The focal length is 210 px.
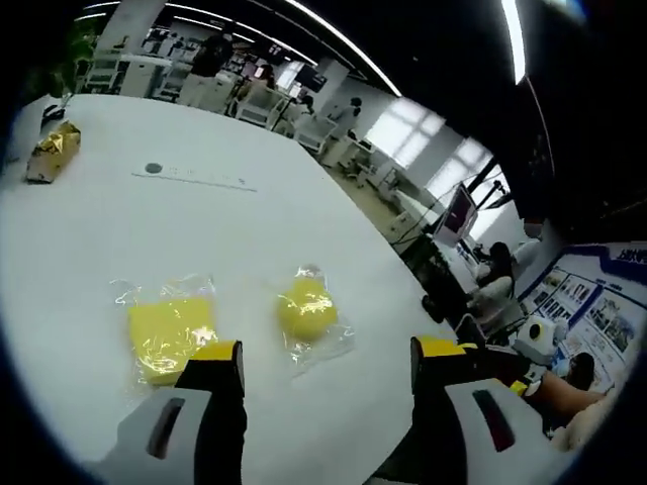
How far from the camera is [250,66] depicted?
2.206 meters

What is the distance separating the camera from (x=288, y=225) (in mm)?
451

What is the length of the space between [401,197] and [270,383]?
214.7 centimetres

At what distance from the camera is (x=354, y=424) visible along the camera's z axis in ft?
0.665

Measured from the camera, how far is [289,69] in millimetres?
4893

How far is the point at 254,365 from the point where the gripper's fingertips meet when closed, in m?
0.145

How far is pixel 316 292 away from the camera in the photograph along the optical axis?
0.296 metres

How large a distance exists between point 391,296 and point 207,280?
405 mm

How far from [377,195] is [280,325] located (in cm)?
493.2

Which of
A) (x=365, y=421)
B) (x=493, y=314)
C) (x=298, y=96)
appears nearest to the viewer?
(x=365, y=421)

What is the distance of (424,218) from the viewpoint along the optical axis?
6.299 feet

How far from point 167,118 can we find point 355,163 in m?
4.314

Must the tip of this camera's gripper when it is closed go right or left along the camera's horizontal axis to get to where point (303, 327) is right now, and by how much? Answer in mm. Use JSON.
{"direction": "left", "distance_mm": 27}

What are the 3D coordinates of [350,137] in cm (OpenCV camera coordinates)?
(47.3, -217.7, 406.5)

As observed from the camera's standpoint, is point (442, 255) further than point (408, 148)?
No

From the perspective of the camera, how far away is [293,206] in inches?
20.82

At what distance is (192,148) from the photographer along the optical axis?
442mm

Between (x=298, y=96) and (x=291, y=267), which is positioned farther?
(x=298, y=96)

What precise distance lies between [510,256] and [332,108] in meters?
6.449

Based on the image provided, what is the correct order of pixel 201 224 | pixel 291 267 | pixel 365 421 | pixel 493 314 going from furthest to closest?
pixel 493 314 → pixel 291 267 → pixel 201 224 → pixel 365 421

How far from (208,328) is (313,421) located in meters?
0.161

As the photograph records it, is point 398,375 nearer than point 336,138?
Yes

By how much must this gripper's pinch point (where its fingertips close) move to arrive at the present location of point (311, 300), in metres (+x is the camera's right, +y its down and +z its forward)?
(-0.018, 0.027, 0.155)

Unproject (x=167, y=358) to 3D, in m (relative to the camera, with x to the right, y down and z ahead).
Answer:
(-0.134, 0.097, 0.121)

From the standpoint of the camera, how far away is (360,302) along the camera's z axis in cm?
40.5

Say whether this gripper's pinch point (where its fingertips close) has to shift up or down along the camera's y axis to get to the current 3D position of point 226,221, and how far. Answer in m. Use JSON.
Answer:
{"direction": "up", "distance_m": 0.087}

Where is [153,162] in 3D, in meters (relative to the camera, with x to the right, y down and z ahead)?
(-0.368, -0.170, 0.315)
